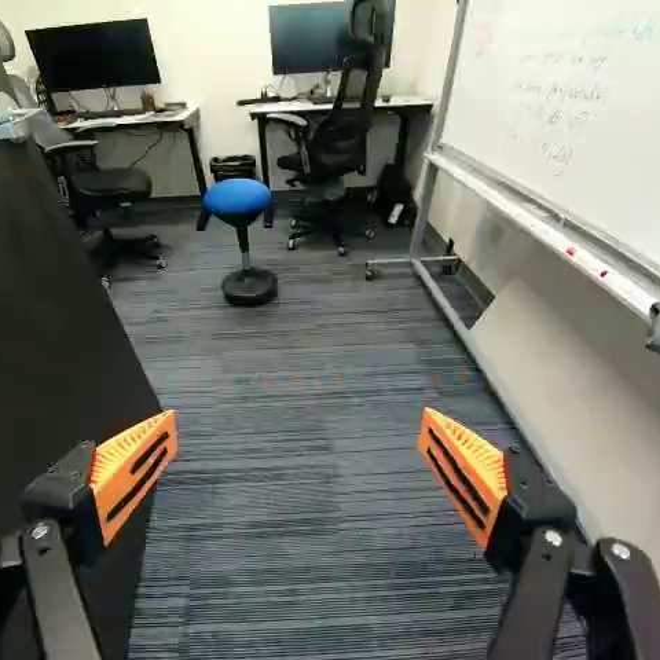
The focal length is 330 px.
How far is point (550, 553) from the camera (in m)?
0.097
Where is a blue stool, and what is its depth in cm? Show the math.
Position in the image: (237, 200)
Endpoints: (235, 178), (245, 306)
Apparent span = √((245 - 235)² + (306 - 178)²) = 128 px
Physical span ≈ 62.4 cm
Distance = focal length × physical span / apparent span = 330 × 62.4 / 128 = 160.9 cm
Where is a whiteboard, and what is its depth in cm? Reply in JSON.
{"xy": [585, 99], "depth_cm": 76.6}
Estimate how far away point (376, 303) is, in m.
1.814
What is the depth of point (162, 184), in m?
2.955
